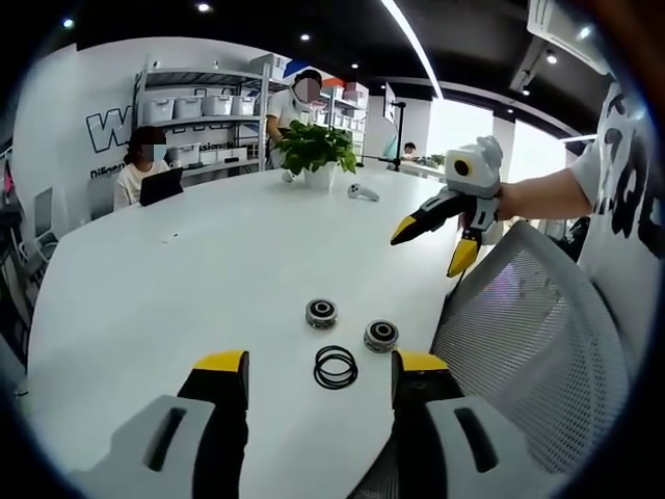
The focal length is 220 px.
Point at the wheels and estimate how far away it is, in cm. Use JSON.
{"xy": [321, 313], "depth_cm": 27.2}
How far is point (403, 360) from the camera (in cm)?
9.5
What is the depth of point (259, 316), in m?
0.280
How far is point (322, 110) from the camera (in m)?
3.090
